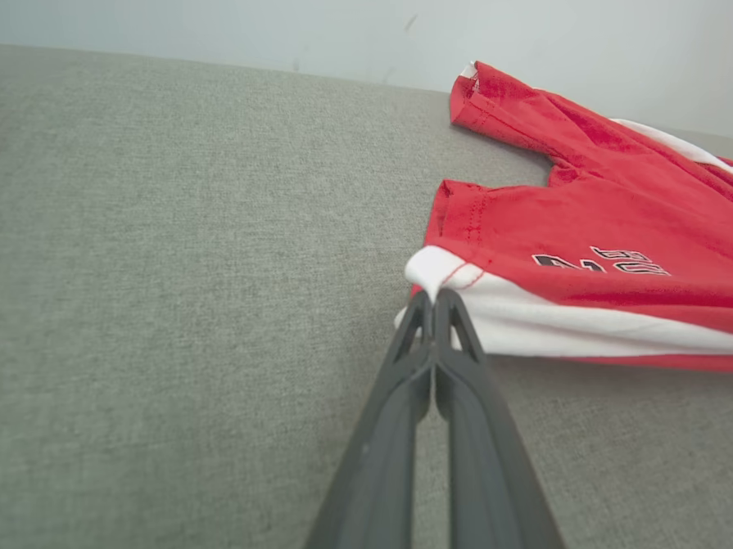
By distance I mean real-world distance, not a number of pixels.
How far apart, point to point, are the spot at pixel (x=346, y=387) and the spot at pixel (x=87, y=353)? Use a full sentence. The distance separating the spot at pixel (x=346, y=387) and the spot at pixel (x=87, y=353) is roughly 7.4 centimeters.
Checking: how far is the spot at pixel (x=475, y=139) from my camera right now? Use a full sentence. From the lens, the spot at pixel (x=475, y=139) is about 25.0 centimeters away.
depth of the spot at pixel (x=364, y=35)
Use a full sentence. The distance between the lens and the spot at pixel (x=364, y=35) is 42.1 centimeters.
